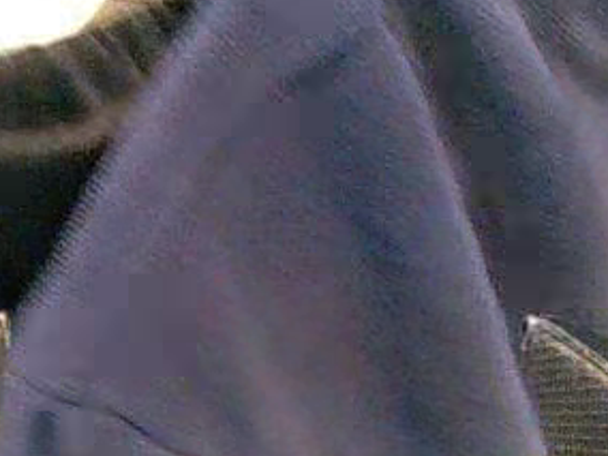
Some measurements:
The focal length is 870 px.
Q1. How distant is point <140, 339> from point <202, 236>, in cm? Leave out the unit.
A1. 1.7

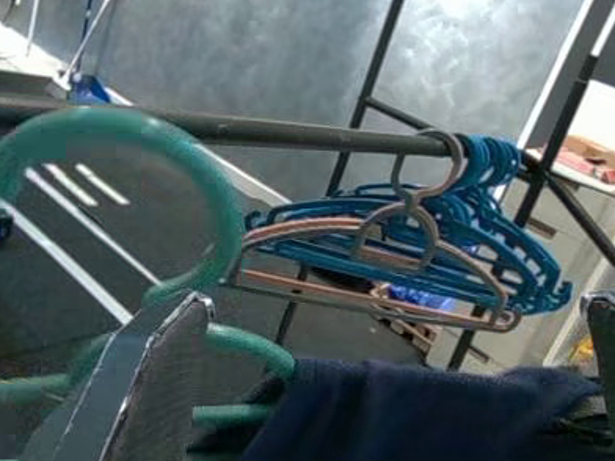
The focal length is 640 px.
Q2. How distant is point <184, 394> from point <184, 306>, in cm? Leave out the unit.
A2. 1.3

